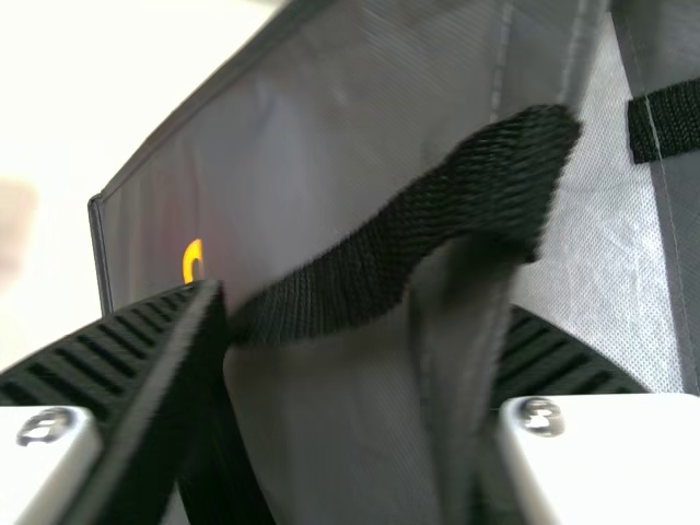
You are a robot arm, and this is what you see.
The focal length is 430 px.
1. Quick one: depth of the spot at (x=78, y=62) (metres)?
It's about 0.413 metres away.
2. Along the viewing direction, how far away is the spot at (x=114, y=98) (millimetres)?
420 millimetres, roughly.
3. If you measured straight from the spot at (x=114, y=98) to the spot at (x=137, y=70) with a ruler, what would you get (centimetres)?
Best guess: 4.0 centimetres.
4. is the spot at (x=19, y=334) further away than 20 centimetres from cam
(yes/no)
Yes
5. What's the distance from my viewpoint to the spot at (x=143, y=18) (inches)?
Depth: 17.6 inches.
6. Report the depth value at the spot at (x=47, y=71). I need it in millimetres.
Roughly 401 millimetres from the viewpoint.
